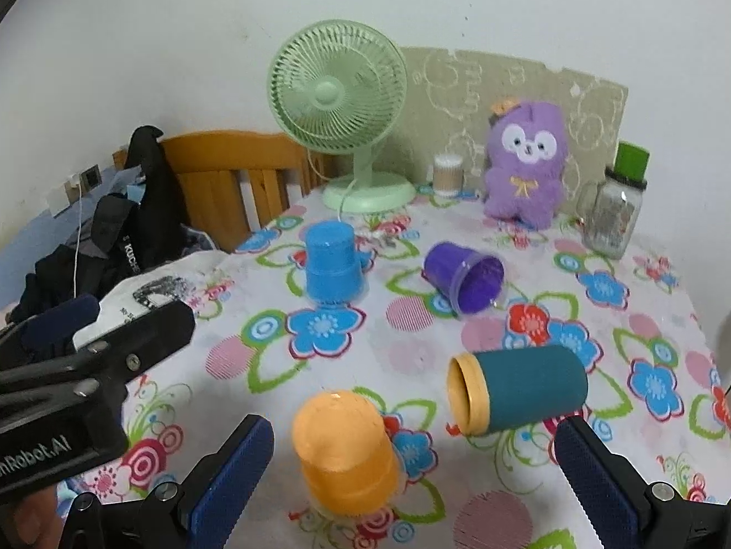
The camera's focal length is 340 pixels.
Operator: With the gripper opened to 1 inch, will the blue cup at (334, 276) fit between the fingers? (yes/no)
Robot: No
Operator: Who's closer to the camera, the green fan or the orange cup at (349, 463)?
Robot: The closer one is the orange cup.
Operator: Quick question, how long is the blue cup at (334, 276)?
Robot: around 3.6 inches
